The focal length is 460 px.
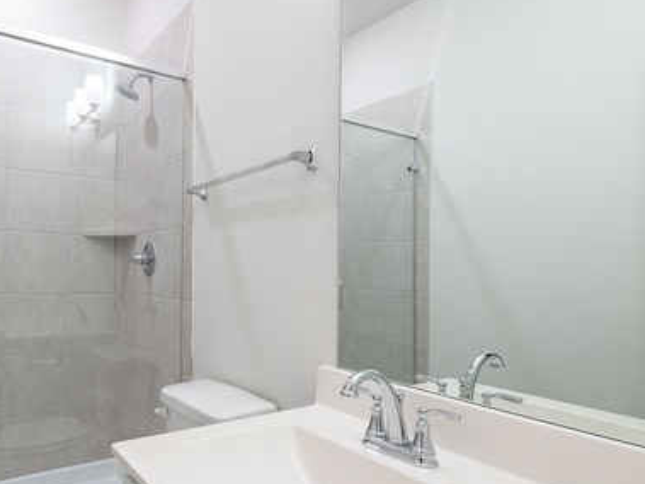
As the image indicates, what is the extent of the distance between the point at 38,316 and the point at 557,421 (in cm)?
182

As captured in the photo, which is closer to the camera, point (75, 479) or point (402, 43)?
point (402, 43)

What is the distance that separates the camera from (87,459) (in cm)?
182

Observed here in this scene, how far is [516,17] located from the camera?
92cm

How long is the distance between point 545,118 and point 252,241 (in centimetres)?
82

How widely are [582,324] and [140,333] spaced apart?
5.35ft

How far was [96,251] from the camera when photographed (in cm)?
189

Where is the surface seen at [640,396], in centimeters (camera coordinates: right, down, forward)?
(44, 22, 74)

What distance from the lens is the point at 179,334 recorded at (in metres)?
1.76

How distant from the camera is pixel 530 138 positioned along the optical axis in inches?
34.8

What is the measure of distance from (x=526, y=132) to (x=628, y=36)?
0.57 ft

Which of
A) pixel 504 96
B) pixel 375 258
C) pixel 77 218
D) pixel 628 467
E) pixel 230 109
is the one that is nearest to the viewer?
pixel 628 467

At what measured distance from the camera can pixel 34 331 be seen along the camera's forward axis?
173 centimetres

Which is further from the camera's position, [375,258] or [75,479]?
[75,479]

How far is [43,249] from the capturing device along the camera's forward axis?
1770mm

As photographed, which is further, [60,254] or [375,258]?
[60,254]

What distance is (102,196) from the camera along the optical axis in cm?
191

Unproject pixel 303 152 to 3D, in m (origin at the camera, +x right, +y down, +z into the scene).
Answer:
(-0.06, -0.23, 1.21)

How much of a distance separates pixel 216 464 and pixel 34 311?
138 cm

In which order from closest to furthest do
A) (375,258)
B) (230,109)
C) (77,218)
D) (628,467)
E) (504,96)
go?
(628,467)
(504,96)
(375,258)
(230,109)
(77,218)

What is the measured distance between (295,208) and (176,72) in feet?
3.25

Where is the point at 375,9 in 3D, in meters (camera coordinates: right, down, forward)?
(0.10, -0.52, 1.13)

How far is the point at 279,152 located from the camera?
1.33 m
